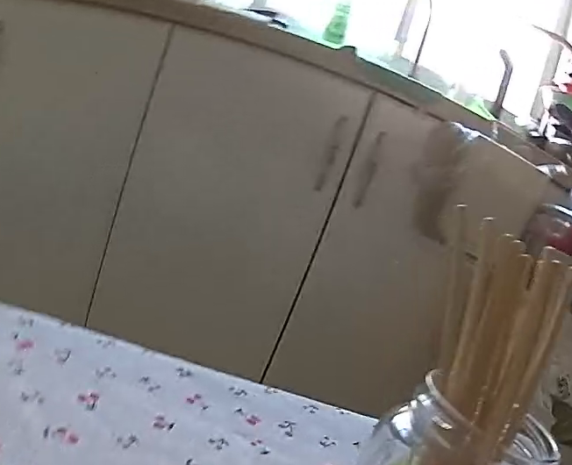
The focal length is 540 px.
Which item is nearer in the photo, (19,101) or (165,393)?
(165,393)

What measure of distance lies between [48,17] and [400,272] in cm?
81.6

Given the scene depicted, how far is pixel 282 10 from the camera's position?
1.51 m

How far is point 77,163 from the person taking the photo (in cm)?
96.7

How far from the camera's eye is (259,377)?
105.3 cm

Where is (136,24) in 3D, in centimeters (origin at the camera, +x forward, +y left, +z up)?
(92.3, 25.1, 39.4)

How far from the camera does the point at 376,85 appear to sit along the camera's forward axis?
0.95 meters

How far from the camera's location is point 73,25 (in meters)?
0.92

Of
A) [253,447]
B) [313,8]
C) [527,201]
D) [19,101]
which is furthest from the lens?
[313,8]

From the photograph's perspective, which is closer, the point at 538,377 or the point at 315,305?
the point at 538,377

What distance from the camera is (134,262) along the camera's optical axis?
1004 mm

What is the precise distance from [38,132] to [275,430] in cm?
82.7

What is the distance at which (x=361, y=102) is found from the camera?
96.1 centimetres

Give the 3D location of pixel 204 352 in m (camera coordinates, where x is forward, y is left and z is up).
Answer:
(1.042, 0.159, -0.236)

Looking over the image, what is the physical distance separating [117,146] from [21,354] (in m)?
0.72

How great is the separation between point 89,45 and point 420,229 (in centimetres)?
69.6

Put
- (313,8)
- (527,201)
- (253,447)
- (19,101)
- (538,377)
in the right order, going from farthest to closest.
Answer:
(313,8) > (19,101) > (527,201) > (253,447) > (538,377)

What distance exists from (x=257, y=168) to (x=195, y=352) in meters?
0.38

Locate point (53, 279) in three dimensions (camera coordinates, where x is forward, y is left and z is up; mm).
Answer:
(1005, 459, -84)

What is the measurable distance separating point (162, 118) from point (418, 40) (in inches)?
36.17

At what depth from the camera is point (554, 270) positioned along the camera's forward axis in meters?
0.23

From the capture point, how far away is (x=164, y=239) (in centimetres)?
99.8

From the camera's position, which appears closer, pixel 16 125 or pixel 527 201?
pixel 527 201
